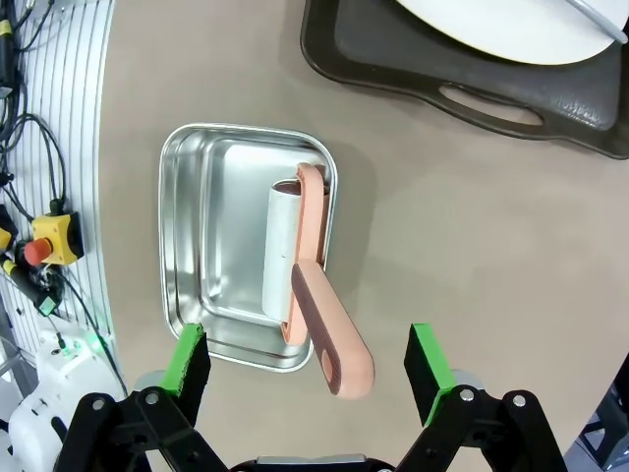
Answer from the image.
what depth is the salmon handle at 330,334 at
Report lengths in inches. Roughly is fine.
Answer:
6
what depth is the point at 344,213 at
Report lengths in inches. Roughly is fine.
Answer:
11
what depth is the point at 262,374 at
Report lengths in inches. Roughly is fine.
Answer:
14
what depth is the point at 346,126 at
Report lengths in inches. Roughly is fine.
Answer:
10
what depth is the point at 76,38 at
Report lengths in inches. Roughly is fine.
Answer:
16
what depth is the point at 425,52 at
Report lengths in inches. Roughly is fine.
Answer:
9
